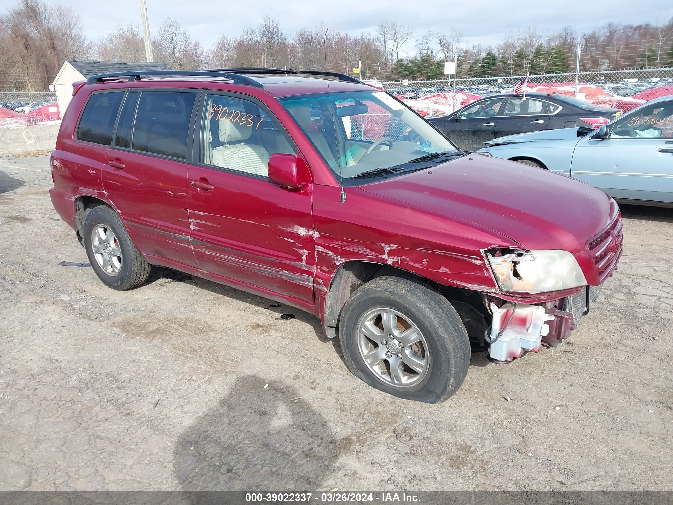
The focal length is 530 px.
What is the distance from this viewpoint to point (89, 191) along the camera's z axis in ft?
16.3

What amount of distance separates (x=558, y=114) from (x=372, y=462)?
889cm

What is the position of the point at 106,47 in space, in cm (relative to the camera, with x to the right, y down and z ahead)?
(-2339, -2076, 5409)

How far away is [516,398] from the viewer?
3314 millimetres

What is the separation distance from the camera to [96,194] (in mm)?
4902

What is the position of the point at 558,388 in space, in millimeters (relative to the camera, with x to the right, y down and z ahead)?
(1413, 867, 3396)

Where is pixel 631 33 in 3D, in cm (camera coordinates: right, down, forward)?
(1908, -1419, 3447)

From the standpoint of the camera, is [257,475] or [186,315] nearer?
[257,475]

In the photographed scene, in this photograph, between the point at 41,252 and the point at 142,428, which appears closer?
the point at 142,428

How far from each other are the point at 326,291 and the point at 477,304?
0.96 meters

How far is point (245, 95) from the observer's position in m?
3.81

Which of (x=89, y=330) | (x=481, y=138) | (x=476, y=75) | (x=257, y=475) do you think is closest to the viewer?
(x=257, y=475)

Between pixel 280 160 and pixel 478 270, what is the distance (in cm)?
140

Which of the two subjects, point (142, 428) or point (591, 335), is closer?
point (142, 428)

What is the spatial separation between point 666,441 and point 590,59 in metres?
18.2

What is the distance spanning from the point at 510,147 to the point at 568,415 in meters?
5.02

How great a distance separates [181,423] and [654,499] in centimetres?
250

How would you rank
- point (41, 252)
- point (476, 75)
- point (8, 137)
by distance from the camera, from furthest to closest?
point (476, 75), point (8, 137), point (41, 252)

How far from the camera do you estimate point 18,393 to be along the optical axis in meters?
3.51

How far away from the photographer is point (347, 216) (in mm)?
3221

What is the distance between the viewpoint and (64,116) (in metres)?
5.34

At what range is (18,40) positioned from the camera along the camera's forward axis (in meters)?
50.2

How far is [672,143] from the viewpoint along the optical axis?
6281 mm
